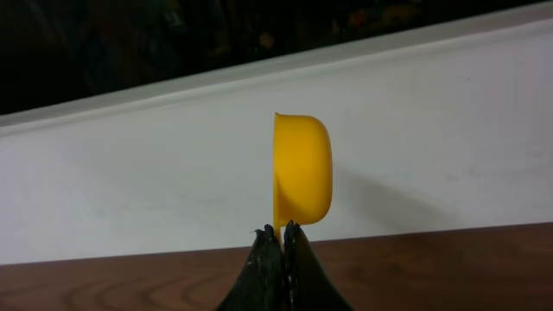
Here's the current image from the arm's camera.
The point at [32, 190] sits 58.7 cm from the camera.
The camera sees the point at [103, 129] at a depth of 49.2 cm.
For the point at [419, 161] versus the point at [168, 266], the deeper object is the point at [168, 266].
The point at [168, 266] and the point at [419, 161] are 56.3 cm apart.
